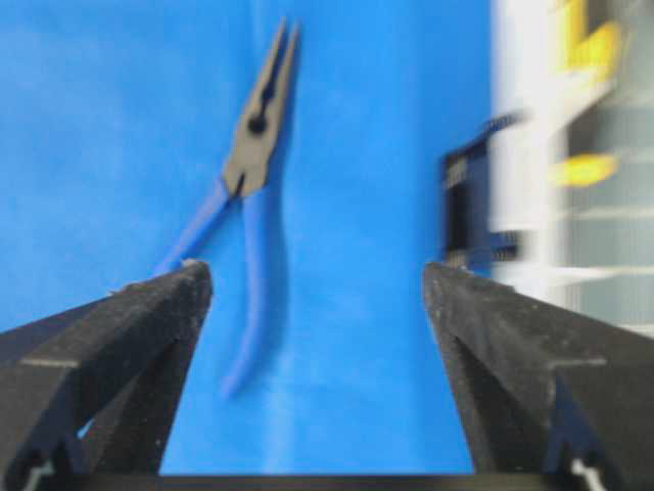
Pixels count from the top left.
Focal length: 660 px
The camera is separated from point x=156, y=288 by 5 inches.
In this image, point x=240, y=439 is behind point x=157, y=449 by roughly 6 inches.
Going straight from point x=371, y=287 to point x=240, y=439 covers 3 inches.
